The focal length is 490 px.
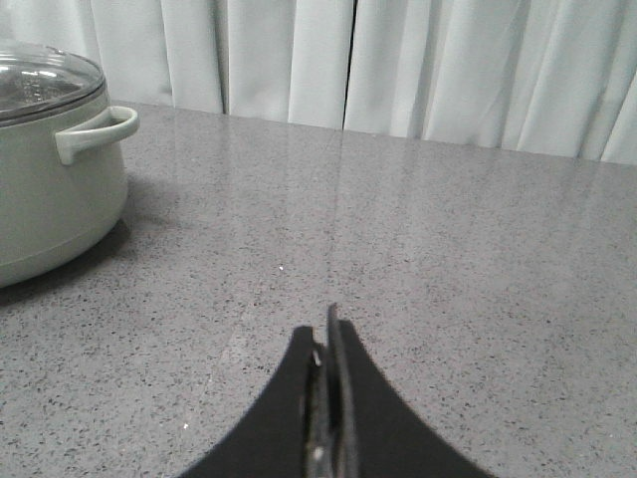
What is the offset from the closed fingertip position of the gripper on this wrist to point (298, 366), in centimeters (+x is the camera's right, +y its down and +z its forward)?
(-0.6, -0.6, -2.5)

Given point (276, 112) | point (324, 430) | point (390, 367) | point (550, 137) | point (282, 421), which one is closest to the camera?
point (282, 421)

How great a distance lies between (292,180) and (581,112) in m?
0.438

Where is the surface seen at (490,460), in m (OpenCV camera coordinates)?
(0.100, 0.133, 0.282)

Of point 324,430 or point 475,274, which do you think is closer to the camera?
point 324,430

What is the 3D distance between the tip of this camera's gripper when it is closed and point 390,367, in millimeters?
236

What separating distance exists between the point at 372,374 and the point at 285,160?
579 mm

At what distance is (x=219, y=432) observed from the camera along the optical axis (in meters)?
0.285

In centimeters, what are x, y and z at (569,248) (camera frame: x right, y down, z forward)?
(25.8, 2.1, 50.1)

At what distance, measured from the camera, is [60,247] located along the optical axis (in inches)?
14.85

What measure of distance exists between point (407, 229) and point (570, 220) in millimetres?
198

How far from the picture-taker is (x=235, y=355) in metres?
0.340

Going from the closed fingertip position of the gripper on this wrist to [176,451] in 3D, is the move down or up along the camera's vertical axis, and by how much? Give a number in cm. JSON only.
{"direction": "down", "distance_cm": 9.2}

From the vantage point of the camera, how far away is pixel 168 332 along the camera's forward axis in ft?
1.163

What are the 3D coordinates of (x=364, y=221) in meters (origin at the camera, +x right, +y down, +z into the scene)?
(0.053, -0.006, 0.522)

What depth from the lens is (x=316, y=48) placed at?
735 mm

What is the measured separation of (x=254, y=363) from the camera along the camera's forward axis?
0.334 metres

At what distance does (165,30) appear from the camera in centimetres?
75.8

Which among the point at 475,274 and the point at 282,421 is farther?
the point at 475,274

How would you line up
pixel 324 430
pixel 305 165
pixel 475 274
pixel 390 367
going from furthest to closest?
pixel 305 165 > pixel 475 274 > pixel 390 367 > pixel 324 430

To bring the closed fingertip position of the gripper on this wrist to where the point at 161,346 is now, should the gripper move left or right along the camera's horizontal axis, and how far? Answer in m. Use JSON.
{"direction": "left", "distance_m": 0.110}

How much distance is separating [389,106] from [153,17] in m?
0.385

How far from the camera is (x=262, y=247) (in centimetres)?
46.2

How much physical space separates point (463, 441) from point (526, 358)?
0.097 meters

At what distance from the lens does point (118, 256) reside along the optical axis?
0.433m

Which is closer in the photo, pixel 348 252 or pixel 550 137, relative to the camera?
pixel 348 252

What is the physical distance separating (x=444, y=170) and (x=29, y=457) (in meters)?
0.552
